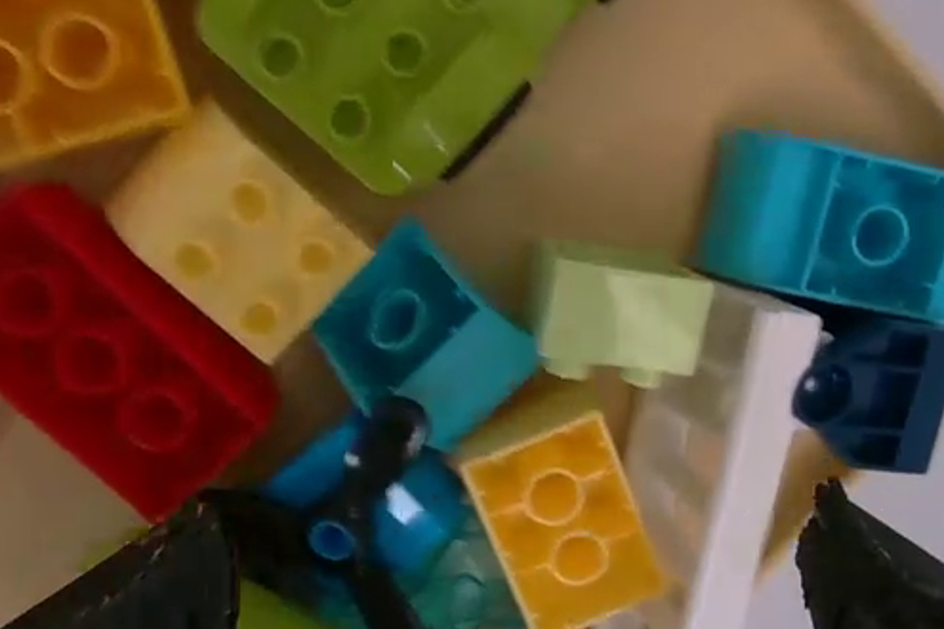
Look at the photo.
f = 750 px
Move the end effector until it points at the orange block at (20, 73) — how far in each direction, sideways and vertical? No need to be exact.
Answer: left: 4 inches; up: 2 inches
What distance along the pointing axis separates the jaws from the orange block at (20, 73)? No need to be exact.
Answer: approx. 3 inches
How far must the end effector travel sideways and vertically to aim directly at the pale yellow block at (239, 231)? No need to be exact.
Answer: left: 2 inches; up: 1 inch
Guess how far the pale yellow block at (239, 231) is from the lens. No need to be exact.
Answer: approx. 6 inches
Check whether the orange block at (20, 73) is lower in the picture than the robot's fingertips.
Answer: no
